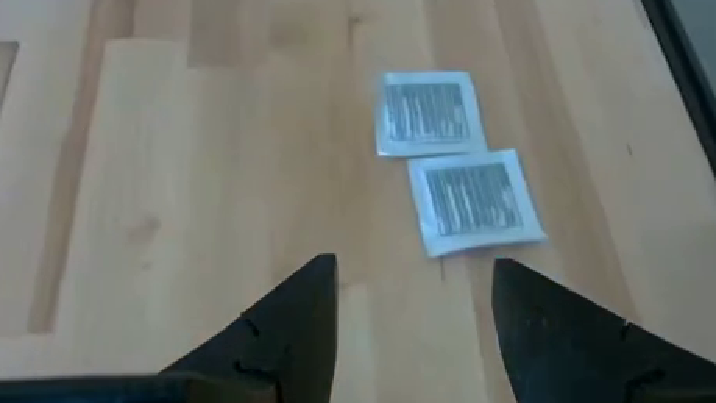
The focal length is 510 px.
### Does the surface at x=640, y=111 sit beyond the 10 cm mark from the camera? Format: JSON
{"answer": true}

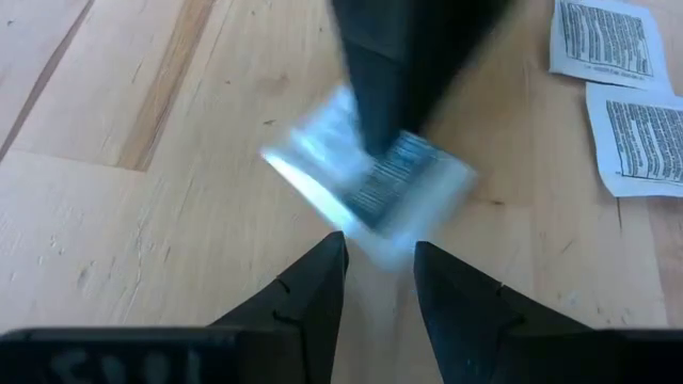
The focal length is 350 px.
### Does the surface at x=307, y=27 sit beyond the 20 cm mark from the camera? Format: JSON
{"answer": false}

